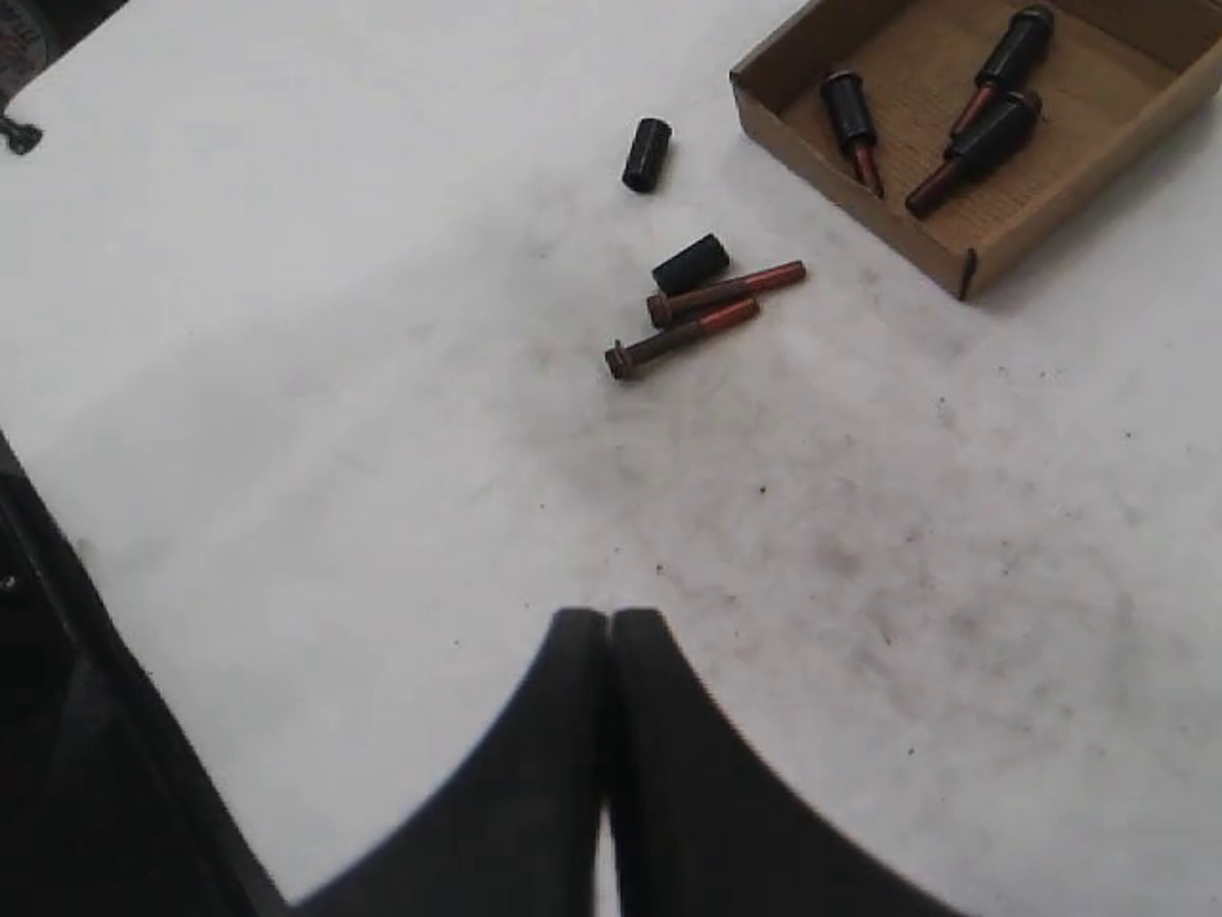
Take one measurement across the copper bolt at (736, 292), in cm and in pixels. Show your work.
Real span: about 7.3 cm
Edges: (649, 314), (805, 276)
Apparent span = sqrt((805 - 649)^2 + (314 - 276)^2) = 161 px
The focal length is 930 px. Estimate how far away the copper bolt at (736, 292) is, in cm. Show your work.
Depth = focal length * real span / apparent span = 930 * 7.3 / 161 = 42.2 cm
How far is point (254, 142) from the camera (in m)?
0.570
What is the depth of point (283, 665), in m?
0.423
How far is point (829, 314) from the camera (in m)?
0.421
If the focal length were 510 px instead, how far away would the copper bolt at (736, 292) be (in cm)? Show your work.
Depth = focal length * real span / apparent span = 510 * 7.3 / 161 = 23.1 cm
